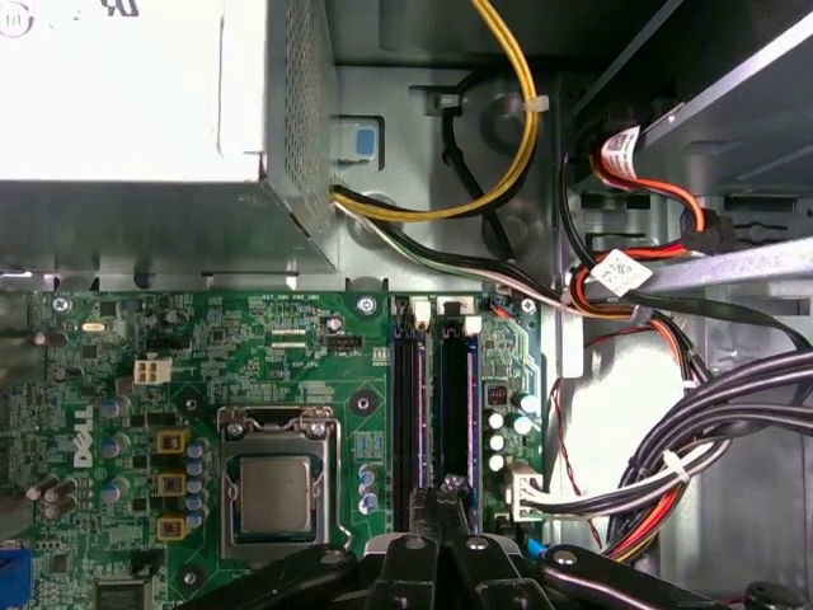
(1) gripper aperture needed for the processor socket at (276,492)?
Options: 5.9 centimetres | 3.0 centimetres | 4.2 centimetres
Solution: 3.0 centimetres
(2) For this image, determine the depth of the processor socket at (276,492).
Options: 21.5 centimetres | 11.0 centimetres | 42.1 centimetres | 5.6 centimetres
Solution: 21.5 centimetres
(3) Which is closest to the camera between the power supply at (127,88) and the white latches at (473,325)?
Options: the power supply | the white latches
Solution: the power supply
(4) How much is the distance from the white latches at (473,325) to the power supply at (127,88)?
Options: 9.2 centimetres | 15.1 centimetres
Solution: 15.1 centimetres
